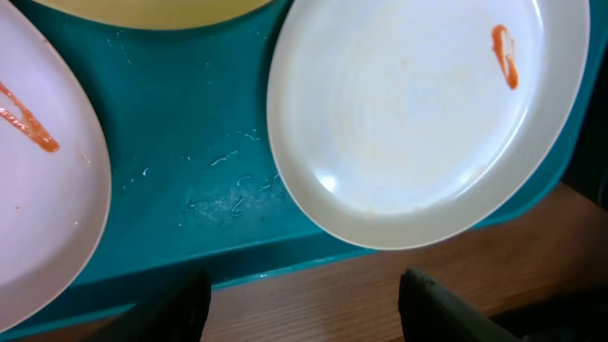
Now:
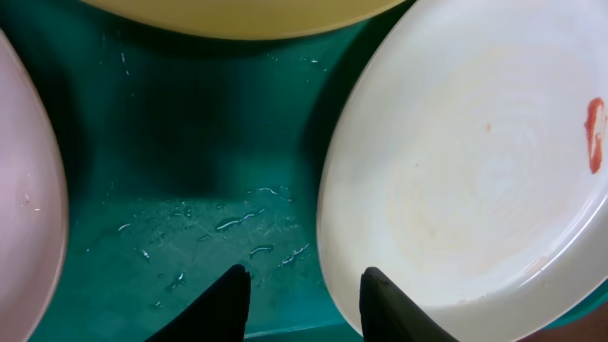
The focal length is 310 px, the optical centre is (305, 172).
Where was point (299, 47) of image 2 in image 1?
[243, 25]
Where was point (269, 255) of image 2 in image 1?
[251, 181]
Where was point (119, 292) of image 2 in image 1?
[151, 217]
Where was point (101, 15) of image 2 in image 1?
[104, 25]
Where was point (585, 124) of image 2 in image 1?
[493, 48]
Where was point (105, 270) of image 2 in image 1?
[139, 202]
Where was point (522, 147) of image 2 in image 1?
[441, 75]
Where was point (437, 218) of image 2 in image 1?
[379, 140]
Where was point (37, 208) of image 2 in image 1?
[89, 160]
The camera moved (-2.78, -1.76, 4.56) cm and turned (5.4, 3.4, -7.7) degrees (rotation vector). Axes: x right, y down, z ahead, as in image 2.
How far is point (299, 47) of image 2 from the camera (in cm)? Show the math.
In image 1: (243, 25)
Lens distortion: small
Without the rotation = (243, 25) rotated by (-5.4, -3.4, 7.7) degrees = (244, 50)
Shift in x = 244 - 299 = -55 px
Pixels from centre = 244 - 305 = -61 px
Depth = (focal length * move right - pixels from centre * move ahead) / shift = (310 * (-2.78) - (-61) * 4.56) / (-55) = (-861.8 - (-278.16)) / (-55) = -583.64 / (-55) = 10.6 cm
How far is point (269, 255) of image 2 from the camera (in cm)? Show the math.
In image 1: (251, 181)
Lens distortion: small
Without the rotation = (251, 181) rotated by (-5.4, -3.4, 7.7) degrees = (229, 202)
Shift in y = 202 - 255 = -53 px
Pixels from centre = 202 - 172 = 30 px
Depth = (focal length * move down - pixels from centre * move ahead) / shift = (310 * (-1.76) - 30 * 4.56) / (-53) = (-545.6 - 136.8) / (-53) = -682.4 / (-53) = 12.9 cm
